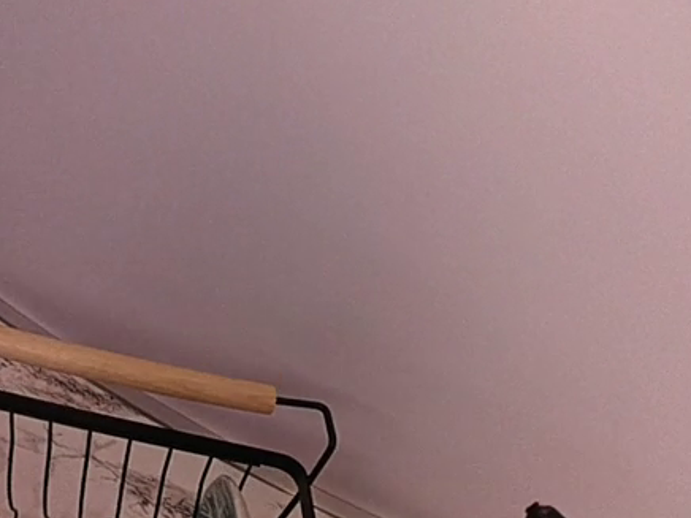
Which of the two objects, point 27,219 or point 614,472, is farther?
point 27,219

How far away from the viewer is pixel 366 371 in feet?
1.48

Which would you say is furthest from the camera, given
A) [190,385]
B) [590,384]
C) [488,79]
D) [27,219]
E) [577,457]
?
[27,219]

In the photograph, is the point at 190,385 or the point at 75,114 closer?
the point at 190,385

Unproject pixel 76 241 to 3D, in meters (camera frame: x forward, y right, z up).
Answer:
(0.489, -0.261, 0.018)

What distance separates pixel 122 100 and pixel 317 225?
7.71 inches

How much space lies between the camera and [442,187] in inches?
14.87

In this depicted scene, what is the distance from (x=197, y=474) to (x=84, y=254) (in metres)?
0.24

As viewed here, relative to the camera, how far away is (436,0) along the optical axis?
0.33 metres

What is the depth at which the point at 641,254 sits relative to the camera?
354mm

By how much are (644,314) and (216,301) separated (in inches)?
13.88

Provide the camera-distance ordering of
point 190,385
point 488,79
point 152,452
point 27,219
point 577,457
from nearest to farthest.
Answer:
1. point 190,385
2. point 488,79
3. point 577,457
4. point 152,452
5. point 27,219

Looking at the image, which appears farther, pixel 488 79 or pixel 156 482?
pixel 156 482

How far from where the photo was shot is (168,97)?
40.5 centimetres

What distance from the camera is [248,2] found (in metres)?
0.36

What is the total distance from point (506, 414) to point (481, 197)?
0.19 meters

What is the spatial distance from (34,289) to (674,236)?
61.1 centimetres

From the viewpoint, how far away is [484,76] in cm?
34.1

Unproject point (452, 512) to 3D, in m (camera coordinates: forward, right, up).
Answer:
(0.487, 0.107, -0.246)

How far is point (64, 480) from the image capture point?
1.313 ft

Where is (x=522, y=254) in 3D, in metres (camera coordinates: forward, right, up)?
(0.380, 0.127, 0.004)

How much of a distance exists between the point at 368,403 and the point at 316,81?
26.9cm

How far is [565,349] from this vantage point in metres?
0.40
